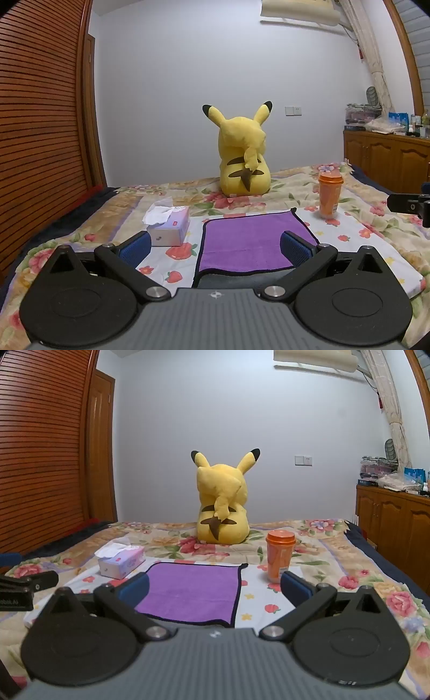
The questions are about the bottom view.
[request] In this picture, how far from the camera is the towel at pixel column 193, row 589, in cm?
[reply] 49.4 centimeters
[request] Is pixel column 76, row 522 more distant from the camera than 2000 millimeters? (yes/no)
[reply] no
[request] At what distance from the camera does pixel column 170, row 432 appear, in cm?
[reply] 177.9 centimeters
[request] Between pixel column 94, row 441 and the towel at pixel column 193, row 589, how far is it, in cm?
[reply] 189.8 centimeters
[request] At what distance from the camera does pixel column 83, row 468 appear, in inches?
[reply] 37.1 inches
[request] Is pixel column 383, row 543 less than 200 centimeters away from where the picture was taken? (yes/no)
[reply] yes
